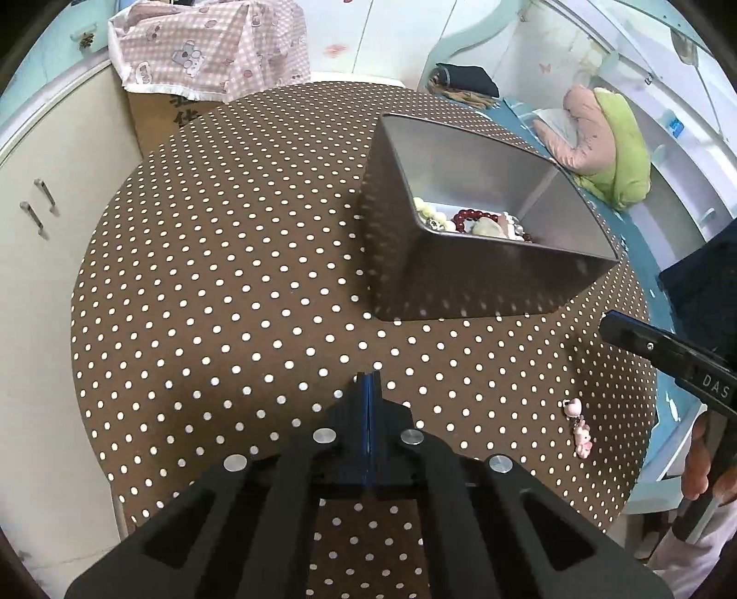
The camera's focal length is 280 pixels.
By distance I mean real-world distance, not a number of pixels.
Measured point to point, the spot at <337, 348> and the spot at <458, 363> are 66 millimetres apart.
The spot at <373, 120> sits 258 millimetres from the camera.
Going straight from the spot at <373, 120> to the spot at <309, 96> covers 93 millimetres.
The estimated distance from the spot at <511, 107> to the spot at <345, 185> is 1816 millimetres.
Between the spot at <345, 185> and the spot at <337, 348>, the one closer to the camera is the spot at <337, 348>.
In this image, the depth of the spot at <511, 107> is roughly 1273 millimetres.
